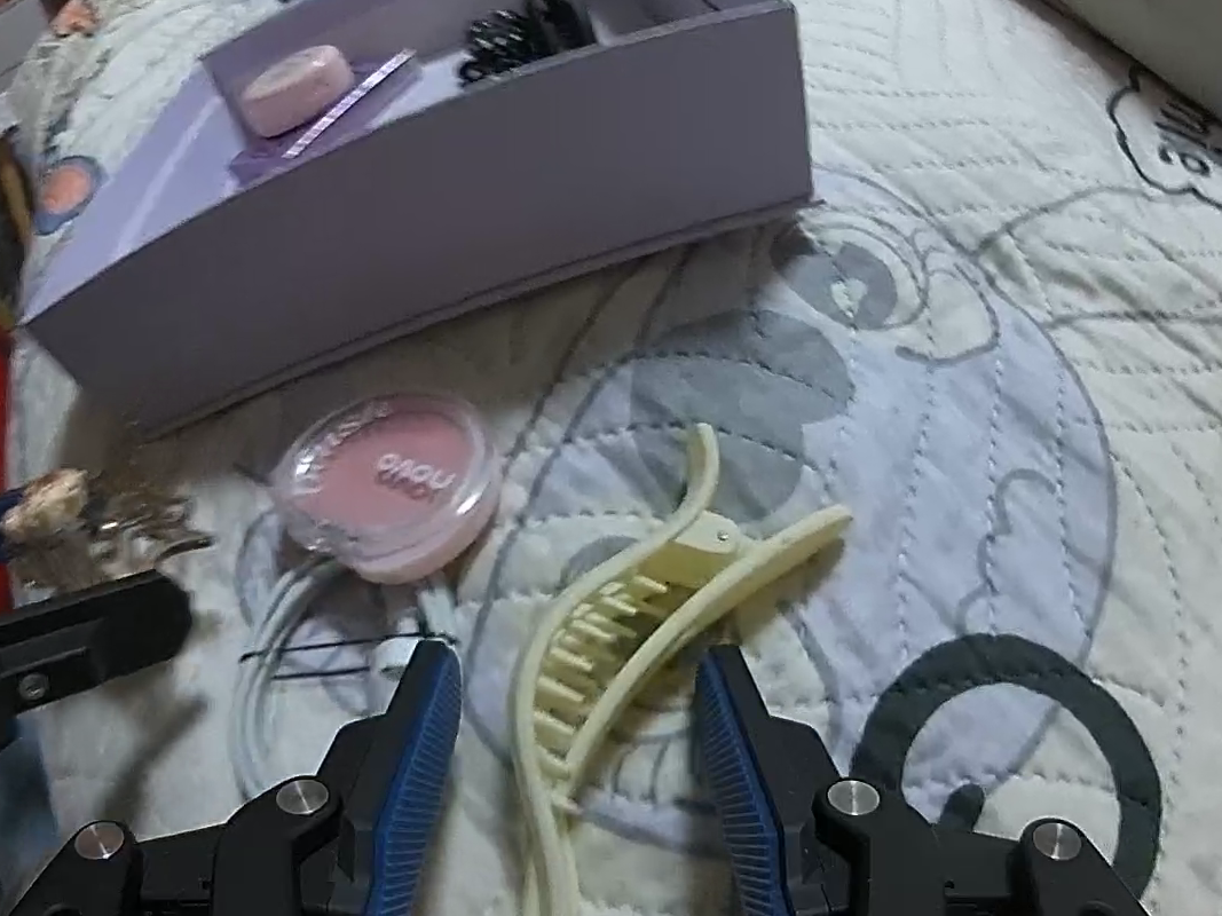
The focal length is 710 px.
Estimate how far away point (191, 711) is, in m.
0.137
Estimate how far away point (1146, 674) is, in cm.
10.4
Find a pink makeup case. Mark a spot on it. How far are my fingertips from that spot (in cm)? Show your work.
Where the fingertips would meet: pixel (585, 669), depth ≈ 12.9 cm
Pink makeup case: pixel (393, 488), depth ≈ 15.2 cm
Forward = object depth - fingertip depth = 15.2 - 12.9 = 2.3 cm
Right of the fingertips ≈ -4.2 cm
Down from the fingertips ≈ -3.4 cm
Total distance = √(forward² + right² + down²) = √(2.3² + (-4.2)² + (-3.4)²) = 5.9 cm
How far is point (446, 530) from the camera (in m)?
0.144
